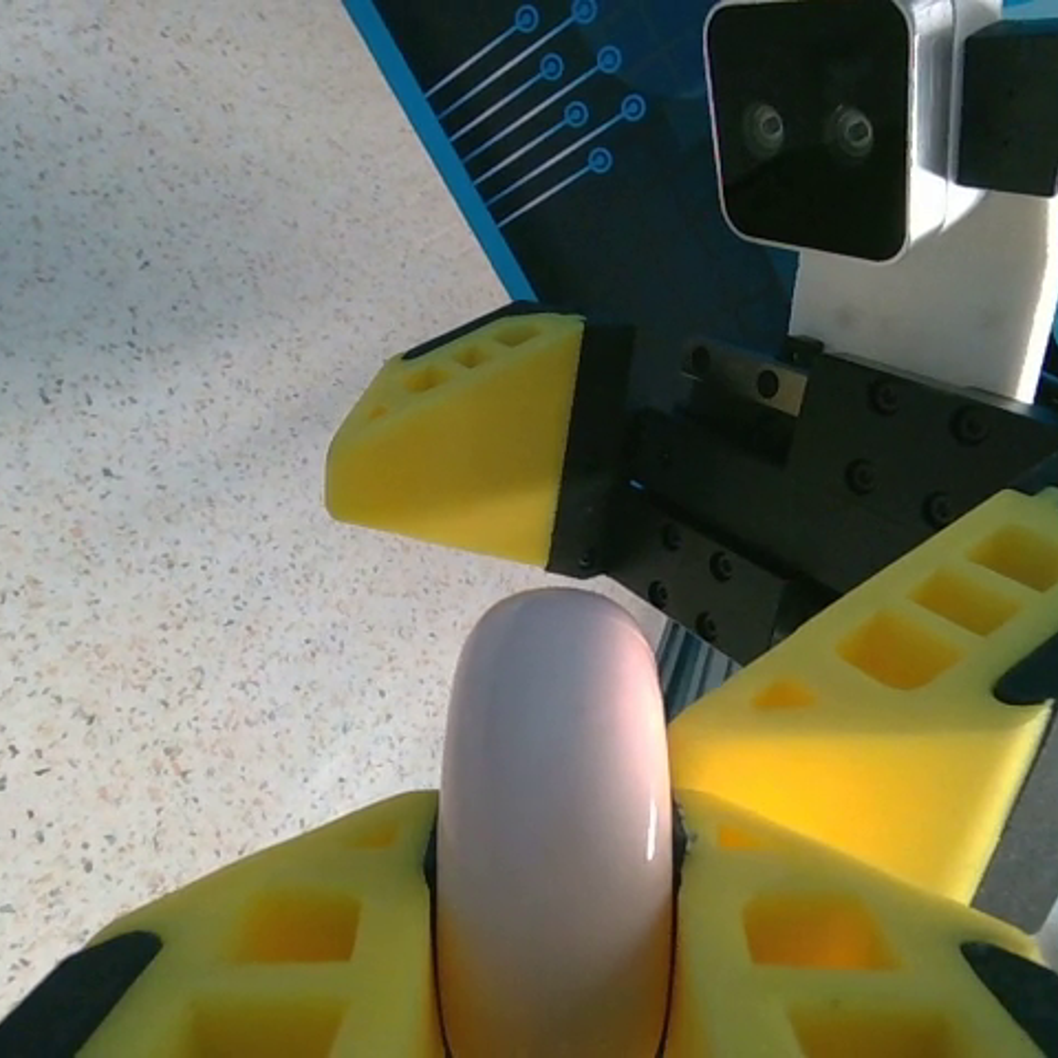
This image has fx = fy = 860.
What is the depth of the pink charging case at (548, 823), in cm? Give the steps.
Physical span: about 2.0 cm
Endpoints: (435, 823), (673, 823)
Apparent span = 673 - 435 = 238 px
Distance from the camera = focal length * physical span / apparent span = 860 * 2.0 / 238 = 7.2 cm
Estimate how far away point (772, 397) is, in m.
0.178
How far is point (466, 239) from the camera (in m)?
0.609
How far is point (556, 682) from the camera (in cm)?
7.2
